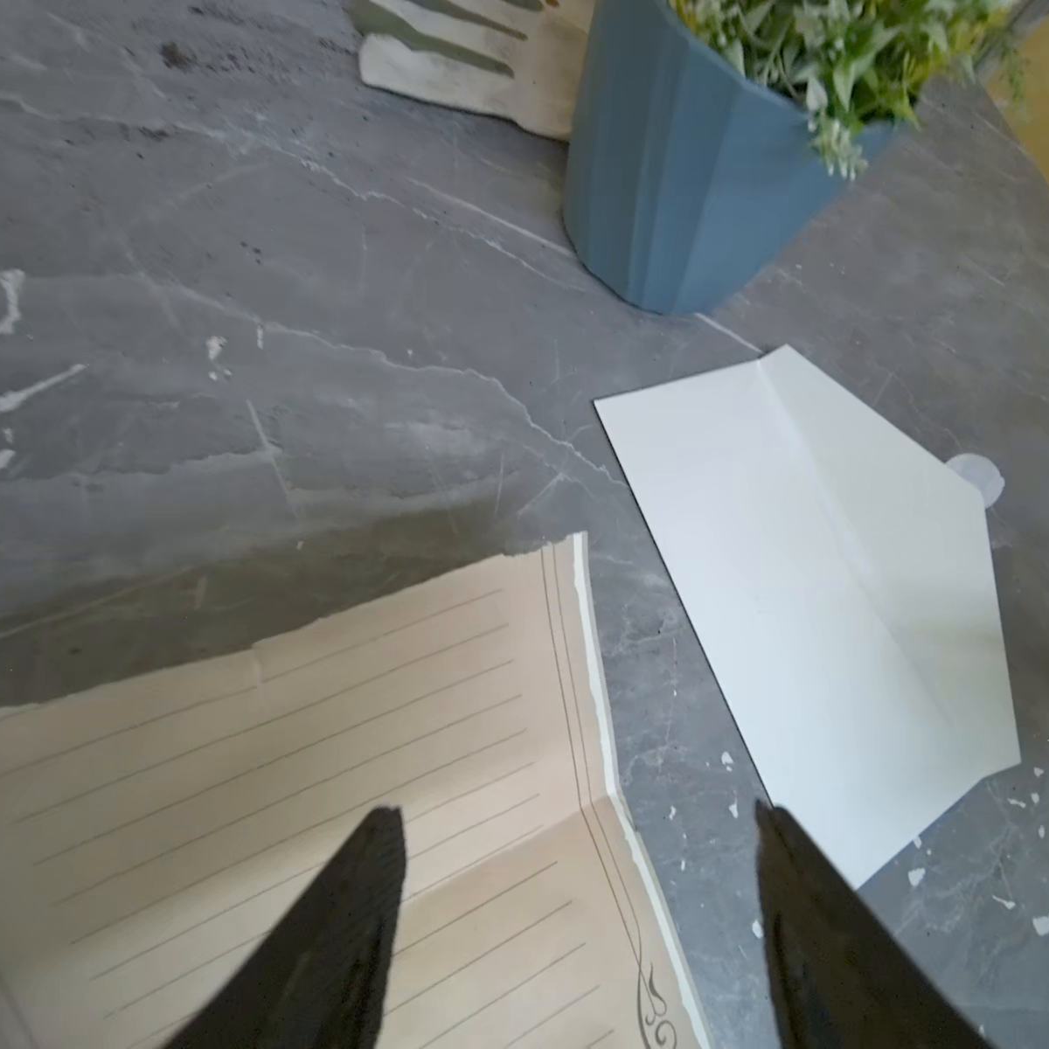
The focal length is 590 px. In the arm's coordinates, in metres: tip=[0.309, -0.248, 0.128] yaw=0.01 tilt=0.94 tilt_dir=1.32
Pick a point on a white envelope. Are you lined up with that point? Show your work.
White envelope: pixel (823, 540)
Where the gripper would land if lowered straight down: (456, 817)
Offset right in the image ≈ 0.176 m
Offset up in the image ≈ 0.115 m
Image right, in the arm's axes = (cos(yaw), sin(yaw)) = (cos(0.01), sin(0.01)) = (1.000, 0.010)
Image up, in the arm's axes = (-sin(yaw), cos(yaw)) = (-0.010, 1.000)
Move = offset right × image right + offset up × image up = 0.176 × (1.000, 0.010) + 0.115 × (-0.010, 1.000) = (0.175, 0.117) m
Target = tip + move = (0.309, -0.248) + (0.175, 0.117) = (0.484, -0.131) m
Distance to move = √(0.175² + 0.117²) = 0.211 m
Lined up (within 0.02 m)? 0.211 ≥ 0.02, so no
